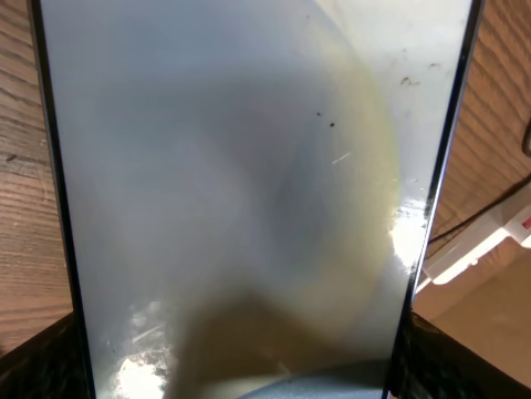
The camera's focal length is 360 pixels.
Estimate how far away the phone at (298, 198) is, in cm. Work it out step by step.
Real size ≈ 7.2 cm
Endpoints: (58, 198), (436, 198)
Size in the image = 436 - 58 = 378 px
Distance from the camera = focal length · real size / size in the image = 360 · 7.2 / 378 = 6.9 cm
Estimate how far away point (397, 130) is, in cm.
6.5
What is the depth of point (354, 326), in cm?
8.0
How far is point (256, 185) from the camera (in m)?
0.07
